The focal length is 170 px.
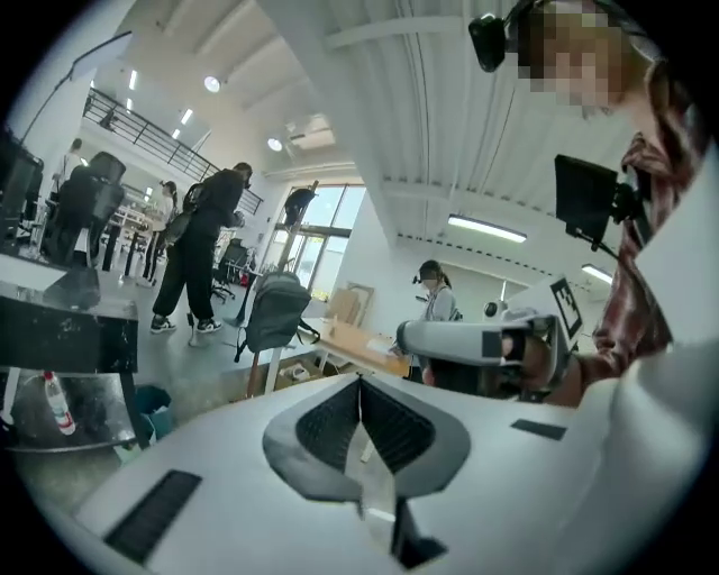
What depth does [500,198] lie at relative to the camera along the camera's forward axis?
1.796 metres

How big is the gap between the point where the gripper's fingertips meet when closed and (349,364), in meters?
2.497

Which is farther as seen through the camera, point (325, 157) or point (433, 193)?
point (325, 157)

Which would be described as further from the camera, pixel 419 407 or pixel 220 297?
pixel 220 297

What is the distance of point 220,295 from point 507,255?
5.974 meters

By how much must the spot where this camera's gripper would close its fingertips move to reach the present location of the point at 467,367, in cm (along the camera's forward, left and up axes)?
(0.1, -7.7, -0.9)

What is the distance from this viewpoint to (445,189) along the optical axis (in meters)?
2.057

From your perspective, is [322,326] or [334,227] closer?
[322,326]

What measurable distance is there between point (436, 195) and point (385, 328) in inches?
112.26

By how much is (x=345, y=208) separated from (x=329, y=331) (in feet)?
16.207

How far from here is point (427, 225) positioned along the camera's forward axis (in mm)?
3200

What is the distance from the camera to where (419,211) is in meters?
2.861

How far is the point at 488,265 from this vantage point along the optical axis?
127.81 inches

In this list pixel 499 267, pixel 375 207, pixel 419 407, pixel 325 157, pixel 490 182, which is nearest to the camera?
pixel 419 407

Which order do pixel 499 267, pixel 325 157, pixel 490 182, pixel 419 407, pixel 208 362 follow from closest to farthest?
pixel 419 407 < pixel 208 362 < pixel 490 182 < pixel 499 267 < pixel 325 157

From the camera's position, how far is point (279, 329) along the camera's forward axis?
35.18 inches

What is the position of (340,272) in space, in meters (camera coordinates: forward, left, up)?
(4.538, 0.482, 0.411)

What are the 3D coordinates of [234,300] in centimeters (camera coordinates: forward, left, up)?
(317.3, 268.7, -28.0)

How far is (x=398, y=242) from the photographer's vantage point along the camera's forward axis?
4.114 m

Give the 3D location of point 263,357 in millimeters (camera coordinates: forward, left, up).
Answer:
(1398, 892, -659)

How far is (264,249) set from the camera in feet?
19.662

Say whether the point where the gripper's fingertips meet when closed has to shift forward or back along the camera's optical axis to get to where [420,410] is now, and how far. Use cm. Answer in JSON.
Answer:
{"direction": "back", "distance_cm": 4.8}

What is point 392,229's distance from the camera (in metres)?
3.673

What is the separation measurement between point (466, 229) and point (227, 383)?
394.2cm

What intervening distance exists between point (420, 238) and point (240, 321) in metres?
3.982

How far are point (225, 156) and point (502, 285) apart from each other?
29.384 ft

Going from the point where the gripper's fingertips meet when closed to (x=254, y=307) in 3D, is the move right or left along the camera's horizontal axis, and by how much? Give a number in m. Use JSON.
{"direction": "left", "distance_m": 0.512}
